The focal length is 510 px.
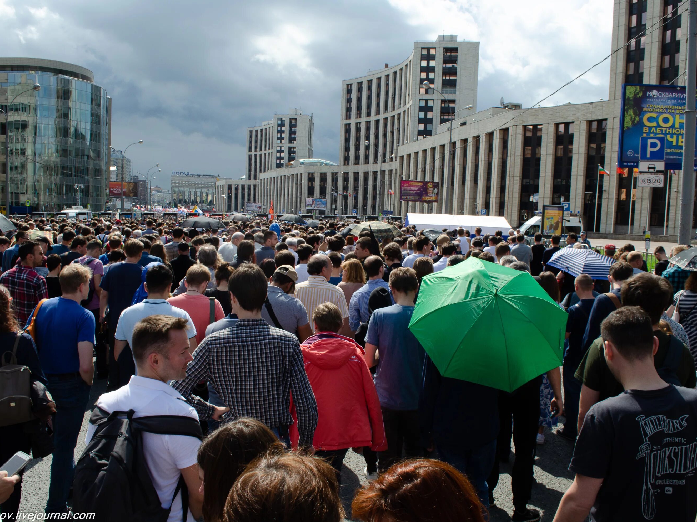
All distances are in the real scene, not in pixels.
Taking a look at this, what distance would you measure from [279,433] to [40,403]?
1.60 meters

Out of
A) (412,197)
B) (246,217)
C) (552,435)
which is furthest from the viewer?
(412,197)

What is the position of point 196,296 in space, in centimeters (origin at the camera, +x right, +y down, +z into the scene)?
(-151, 36, 505)

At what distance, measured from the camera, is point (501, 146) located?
59423 mm

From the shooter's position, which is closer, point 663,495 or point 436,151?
point 663,495

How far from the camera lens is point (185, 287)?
6697 millimetres

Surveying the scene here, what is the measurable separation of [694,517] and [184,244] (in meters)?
8.02

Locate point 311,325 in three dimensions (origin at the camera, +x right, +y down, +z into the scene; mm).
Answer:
(-429, 754, 5946)

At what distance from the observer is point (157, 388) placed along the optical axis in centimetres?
236

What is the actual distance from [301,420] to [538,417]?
1.94 m

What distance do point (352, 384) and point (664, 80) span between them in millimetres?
68239

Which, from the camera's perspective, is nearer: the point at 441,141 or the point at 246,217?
the point at 246,217

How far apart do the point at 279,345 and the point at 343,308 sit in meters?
2.35

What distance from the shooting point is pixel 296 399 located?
10.8 feet

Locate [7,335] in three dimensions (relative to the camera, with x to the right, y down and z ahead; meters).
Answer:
(-2.43, 0.53, 3.59)

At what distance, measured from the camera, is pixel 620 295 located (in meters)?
4.58

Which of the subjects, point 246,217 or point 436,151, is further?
point 436,151

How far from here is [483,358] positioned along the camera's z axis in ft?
10.8

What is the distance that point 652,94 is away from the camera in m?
14.1

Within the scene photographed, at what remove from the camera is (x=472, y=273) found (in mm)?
3578

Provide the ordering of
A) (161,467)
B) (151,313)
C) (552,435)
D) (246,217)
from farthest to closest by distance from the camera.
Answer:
(246,217)
(552,435)
(151,313)
(161,467)

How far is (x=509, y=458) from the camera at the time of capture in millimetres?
5339

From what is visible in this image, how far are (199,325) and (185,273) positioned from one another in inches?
162
